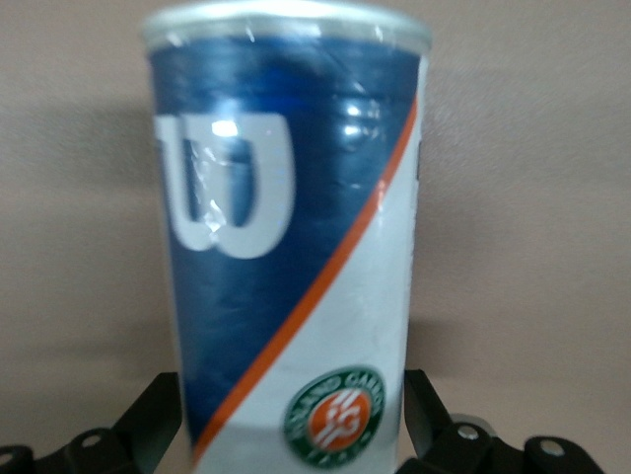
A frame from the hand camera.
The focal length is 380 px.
- From the viewpoint of this shot, is the spot at pixel 390,49 under 1 inch away? Answer yes or no.
- No
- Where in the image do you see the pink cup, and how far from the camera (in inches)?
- This image doesn't seem to have a pink cup in it.
- I need the actual distance from the can at 296,247 to the spot at pixel 49,185, not the on-screen one.
- 4.8 inches
